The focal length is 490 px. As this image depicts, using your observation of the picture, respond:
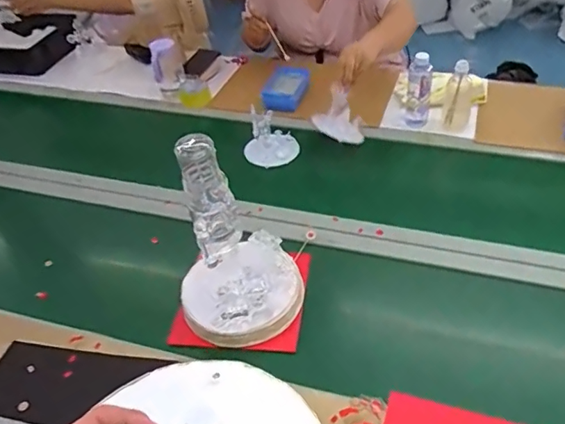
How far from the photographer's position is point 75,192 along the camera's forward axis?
1203mm

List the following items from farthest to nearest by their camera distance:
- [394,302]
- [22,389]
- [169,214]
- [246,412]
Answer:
[169,214]
[394,302]
[22,389]
[246,412]

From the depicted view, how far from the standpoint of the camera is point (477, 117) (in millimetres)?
1275

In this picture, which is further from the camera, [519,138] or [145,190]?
[519,138]

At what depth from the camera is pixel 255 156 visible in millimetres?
1190

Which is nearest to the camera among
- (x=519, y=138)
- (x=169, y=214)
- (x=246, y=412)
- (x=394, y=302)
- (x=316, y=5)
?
(x=246, y=412)

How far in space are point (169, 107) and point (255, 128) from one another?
322 mm

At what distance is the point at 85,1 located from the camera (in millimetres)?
1813

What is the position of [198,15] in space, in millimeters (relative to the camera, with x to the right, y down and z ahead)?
(-216, -513, 1357)

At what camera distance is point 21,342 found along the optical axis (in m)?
0.867

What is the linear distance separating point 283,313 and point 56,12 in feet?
5.193

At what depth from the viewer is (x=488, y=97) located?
4.179ft

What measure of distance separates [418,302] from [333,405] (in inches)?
12.92

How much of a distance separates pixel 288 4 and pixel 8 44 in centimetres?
91.3

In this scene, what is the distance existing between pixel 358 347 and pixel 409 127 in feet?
1.864

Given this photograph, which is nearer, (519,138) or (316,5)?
(519,138)

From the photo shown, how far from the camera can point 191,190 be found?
72.4cm

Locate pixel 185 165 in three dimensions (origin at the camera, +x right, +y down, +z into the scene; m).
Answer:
(-0.131, -0.063, 0.699)

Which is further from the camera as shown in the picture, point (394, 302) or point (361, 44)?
point (361, 44)

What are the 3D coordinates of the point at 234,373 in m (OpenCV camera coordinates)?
(-0.040, 0.137, 0.413)

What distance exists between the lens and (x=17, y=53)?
168.9 centimetres

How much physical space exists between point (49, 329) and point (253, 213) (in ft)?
1.424

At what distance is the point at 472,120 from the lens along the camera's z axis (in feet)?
3.967
